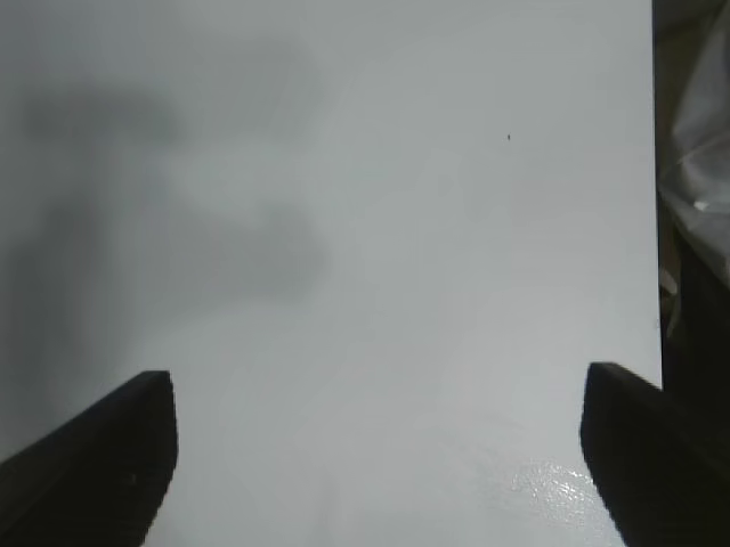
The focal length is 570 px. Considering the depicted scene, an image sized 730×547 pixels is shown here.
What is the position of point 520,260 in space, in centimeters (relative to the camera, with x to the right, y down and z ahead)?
(11.1, 0.5, 40.9)

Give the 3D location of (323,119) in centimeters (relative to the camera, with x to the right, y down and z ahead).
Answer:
(-3.0, -9.8, 41.3)

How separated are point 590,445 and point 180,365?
1.168 ft

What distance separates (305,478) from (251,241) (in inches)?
6.98

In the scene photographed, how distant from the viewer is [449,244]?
41.1 cm

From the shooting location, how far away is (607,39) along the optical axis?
1.322ft

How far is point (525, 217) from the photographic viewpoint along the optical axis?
40.9 cm

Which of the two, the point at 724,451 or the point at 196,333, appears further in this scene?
the point at 196,333

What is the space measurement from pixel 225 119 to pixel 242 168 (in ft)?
0.123

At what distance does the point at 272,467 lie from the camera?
1.374 ft

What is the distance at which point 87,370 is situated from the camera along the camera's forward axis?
424 millimetres

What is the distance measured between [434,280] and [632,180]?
156 millimetres

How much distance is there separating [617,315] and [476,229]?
0.116 meters

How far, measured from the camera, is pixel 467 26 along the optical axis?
406 millimetres

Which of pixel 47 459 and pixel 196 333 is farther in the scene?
pixel 196 333

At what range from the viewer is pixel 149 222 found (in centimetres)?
42.0

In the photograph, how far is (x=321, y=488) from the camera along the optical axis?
16.43 inches

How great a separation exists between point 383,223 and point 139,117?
0.194 m

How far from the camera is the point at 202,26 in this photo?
1.358 feet

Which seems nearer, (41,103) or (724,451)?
(724,451)

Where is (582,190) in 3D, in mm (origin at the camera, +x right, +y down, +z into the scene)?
(154, -45, 407)
